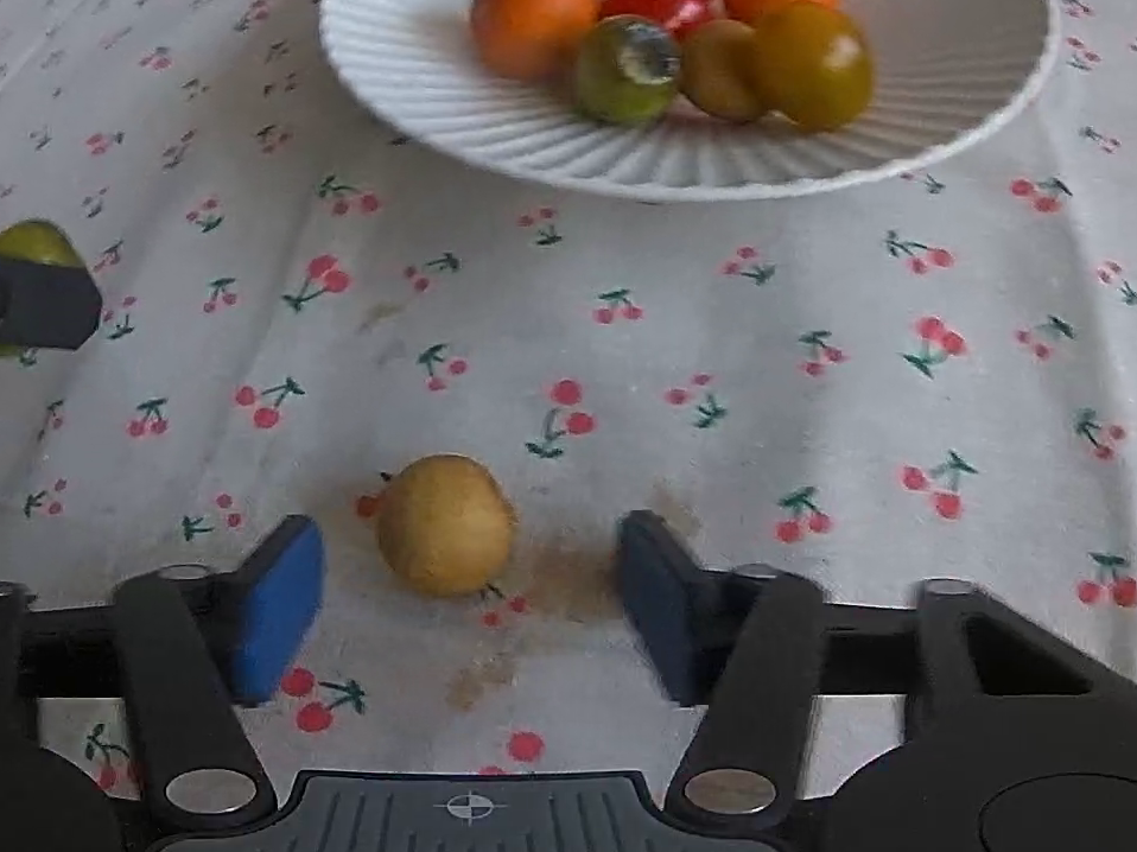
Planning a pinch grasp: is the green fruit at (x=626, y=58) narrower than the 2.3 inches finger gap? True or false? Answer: True
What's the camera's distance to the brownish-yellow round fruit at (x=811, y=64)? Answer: Approx. 7.4 inches
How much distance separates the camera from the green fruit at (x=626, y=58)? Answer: Approx. 7.9 inches
